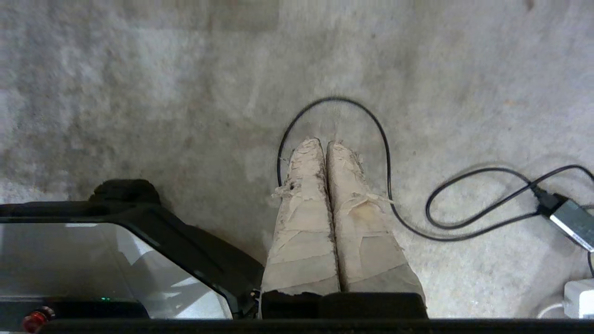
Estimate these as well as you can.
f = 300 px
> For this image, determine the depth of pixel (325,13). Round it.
51 cm
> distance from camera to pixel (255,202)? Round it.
57 cm
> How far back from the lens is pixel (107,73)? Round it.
54 cm
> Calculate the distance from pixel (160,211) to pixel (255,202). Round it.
21 cm
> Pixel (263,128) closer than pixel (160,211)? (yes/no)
No
